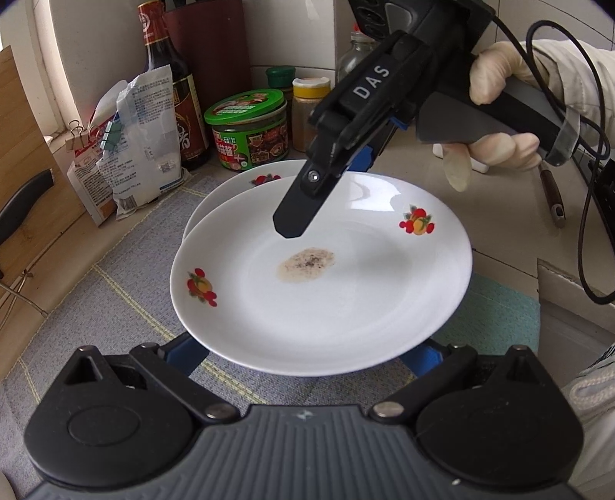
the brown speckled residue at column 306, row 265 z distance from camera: 7.1in
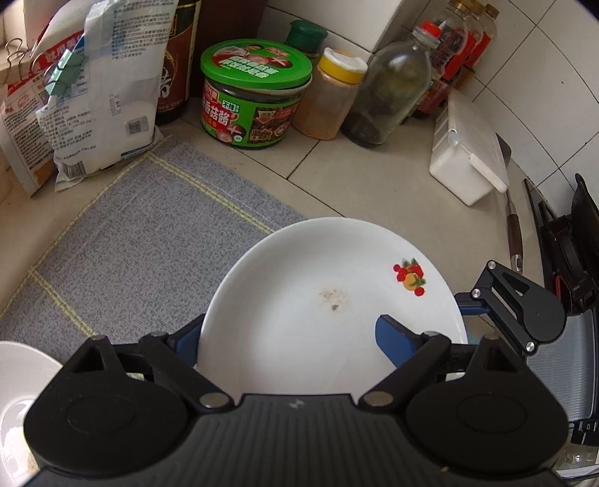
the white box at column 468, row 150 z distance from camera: 11.0in
